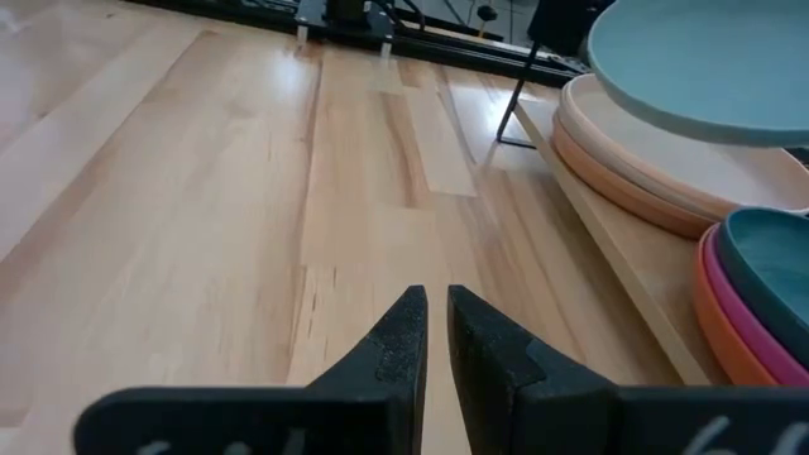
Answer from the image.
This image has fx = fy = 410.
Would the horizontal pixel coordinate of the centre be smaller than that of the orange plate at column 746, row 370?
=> Yes.
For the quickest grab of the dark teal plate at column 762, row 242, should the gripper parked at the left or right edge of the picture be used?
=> Right.
